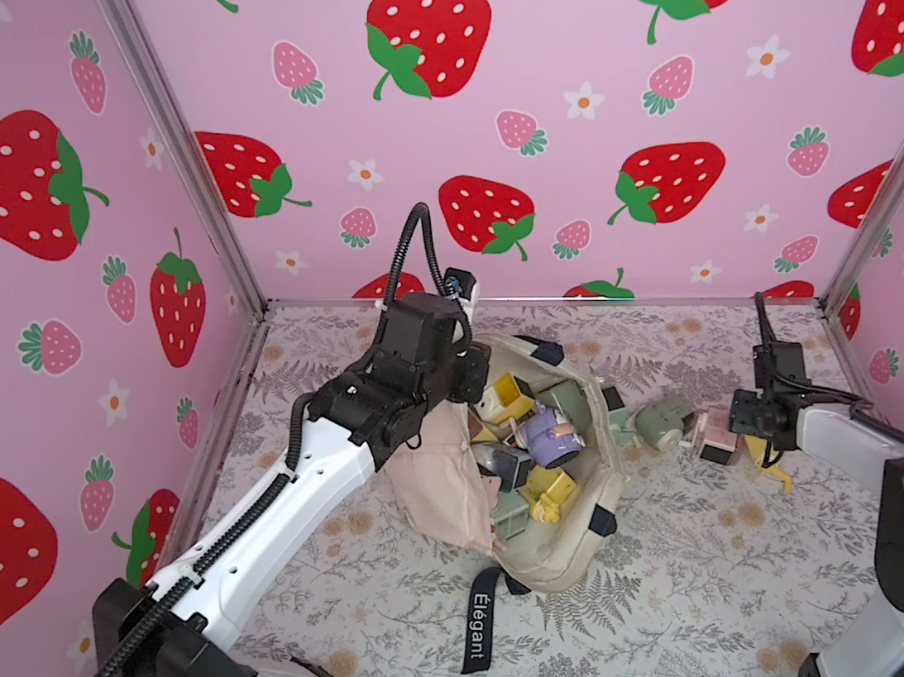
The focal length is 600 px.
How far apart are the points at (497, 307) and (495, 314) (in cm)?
1.7
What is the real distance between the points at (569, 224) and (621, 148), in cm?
17.4
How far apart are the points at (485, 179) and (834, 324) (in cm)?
79.6
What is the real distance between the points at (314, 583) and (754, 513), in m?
0.68
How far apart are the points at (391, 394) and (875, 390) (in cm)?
100.5
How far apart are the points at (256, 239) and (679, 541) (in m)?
0.92
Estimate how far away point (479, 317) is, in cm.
121.3
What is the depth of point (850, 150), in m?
1.02
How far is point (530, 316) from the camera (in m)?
1.22
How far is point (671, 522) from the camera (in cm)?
93.8
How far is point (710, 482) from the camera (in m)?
0.98
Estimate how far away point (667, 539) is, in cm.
92.1
